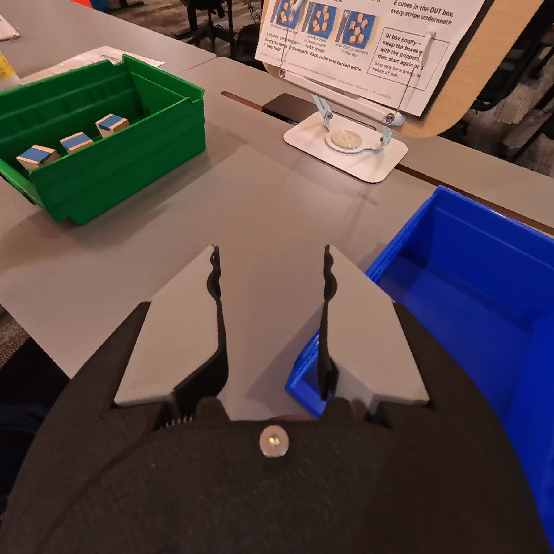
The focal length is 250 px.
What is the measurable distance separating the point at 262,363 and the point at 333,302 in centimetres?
21.5

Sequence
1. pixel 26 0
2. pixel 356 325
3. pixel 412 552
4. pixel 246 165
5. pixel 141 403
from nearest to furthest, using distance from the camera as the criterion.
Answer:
pixel 412 552 < pixel 141 403 < pixel 356 325 < pixel 246 165 < pixel 26 0

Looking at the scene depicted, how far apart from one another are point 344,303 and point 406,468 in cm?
5.1

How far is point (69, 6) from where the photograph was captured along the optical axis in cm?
86.0

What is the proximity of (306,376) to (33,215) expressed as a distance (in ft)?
1.524

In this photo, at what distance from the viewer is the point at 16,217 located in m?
0.369

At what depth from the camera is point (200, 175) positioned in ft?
1.448

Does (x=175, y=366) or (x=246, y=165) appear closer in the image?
(x=175, y=366)

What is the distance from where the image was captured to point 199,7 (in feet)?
6.892

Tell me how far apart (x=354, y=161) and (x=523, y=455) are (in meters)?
0.466

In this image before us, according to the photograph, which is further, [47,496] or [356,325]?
[356,325]

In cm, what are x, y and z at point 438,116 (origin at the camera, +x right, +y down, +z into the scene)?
(21.0, -20.9, 32.0)

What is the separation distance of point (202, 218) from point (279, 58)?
280 millimetres

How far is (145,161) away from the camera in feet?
1.262

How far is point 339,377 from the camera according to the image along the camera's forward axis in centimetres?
7.0

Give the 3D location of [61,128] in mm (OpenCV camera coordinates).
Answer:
(-380, -264, 426)

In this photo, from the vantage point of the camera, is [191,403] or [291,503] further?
[191,403]

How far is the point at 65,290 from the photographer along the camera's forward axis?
315mm

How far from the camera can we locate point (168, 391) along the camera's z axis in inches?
2.46

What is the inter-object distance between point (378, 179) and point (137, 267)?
43.1 centimetres

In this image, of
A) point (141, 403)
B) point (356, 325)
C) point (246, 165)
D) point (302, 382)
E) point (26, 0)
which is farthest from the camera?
point (26, 0)

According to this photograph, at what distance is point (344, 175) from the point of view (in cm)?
46.5

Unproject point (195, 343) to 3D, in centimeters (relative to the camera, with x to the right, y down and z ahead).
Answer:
(-2.5, 2.0, 7.5)
